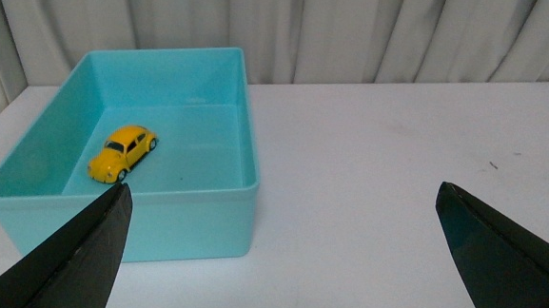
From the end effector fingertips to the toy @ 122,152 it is 39 centimetres.
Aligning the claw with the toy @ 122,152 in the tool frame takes 16 centimetres to the left and 21 centimetres down.
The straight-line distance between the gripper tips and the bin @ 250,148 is 27 centimetres.
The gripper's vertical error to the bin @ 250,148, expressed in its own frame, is 15 centimetres down.
